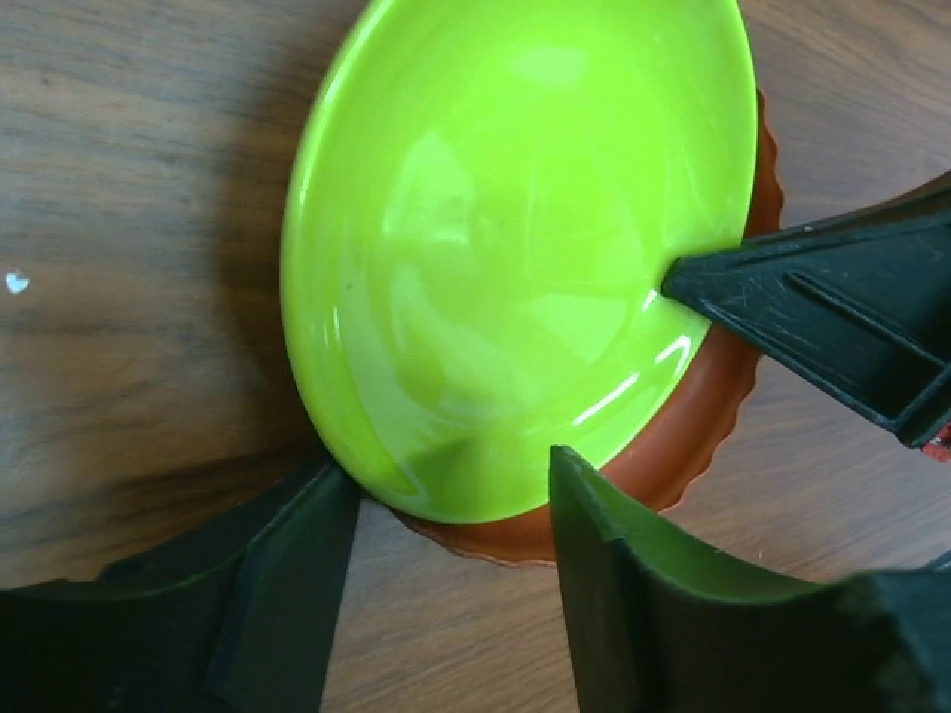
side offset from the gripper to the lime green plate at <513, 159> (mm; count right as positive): 16
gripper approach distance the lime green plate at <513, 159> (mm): 54
